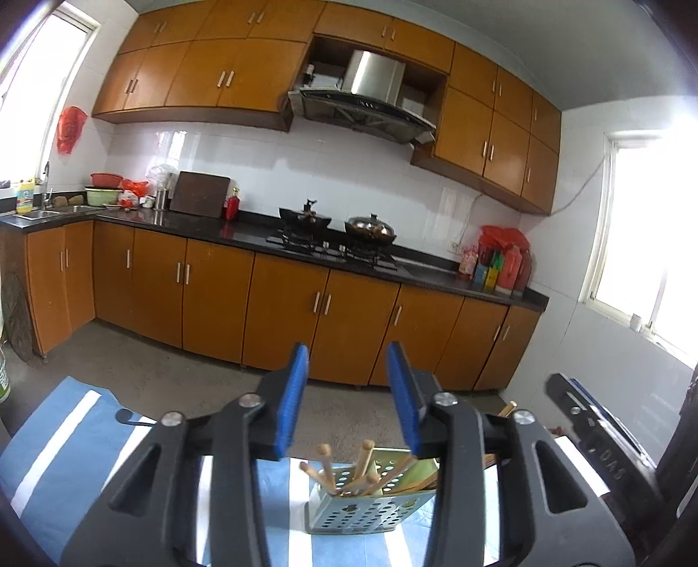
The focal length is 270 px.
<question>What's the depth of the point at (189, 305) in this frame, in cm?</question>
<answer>128.3 cm.</answer>
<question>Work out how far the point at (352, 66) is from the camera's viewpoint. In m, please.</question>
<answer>1.245 m.</answer>
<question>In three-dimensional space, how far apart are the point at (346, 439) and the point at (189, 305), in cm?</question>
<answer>108.6 cm.</answer>
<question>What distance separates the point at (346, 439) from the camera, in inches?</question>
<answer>45.9 in.</answer>
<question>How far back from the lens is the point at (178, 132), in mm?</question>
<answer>1488 mm.</answer>
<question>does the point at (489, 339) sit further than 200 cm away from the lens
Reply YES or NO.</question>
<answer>NO.</answer>
